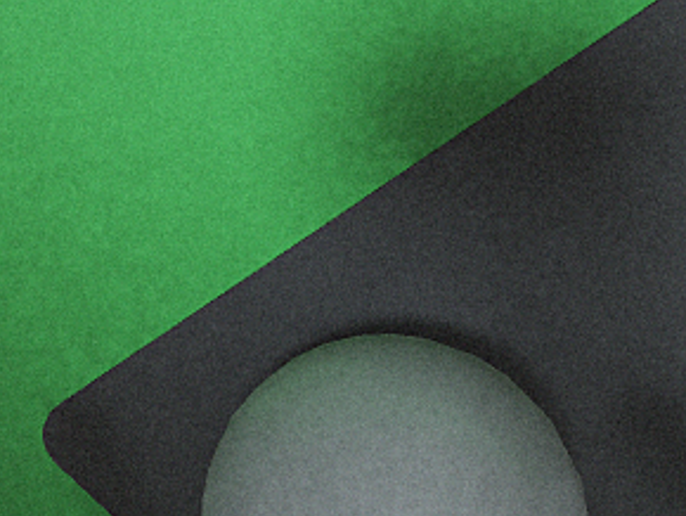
<question>The surface at <398, 155> or the surface at <632, 465>: which one is farther away from the camera?</question>
<answer>The surface at <632, 465> is farther.</answer>
<question>Assess if the surface at <412, 455> is at a larger distance from the camera than the surface at <332, 315>. Reply YES or NO.</question>
<answer>NO</answer>
<question>What's the straight distance from the surface at <632, 465> over to the surface at <398, 155>? A rough figure will do.</question>
<answer>Around 9 centimetres.</answer>
<question>what is distance between the surface at <332, 315> and the surface at <412, 455>
A rough figure will do.</question>
<answer>Just about 5 centimetres.</answer>
